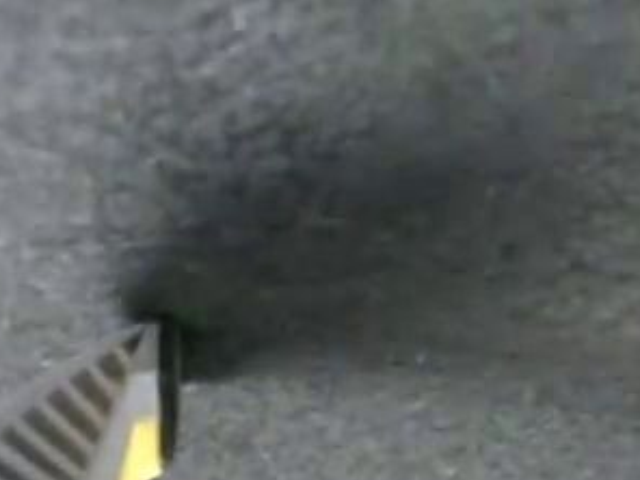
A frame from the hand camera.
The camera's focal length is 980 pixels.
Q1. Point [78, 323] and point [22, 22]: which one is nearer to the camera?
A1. Point [22, 22]

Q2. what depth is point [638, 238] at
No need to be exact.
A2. 97 millimeters

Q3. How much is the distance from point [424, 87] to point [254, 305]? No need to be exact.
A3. 40 millimeters

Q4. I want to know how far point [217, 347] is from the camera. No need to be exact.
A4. 122 millimeters

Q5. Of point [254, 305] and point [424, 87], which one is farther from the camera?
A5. Point [254, 305]

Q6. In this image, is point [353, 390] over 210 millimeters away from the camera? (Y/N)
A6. N

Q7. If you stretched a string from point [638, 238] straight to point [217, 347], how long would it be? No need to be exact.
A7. 51 millimeters

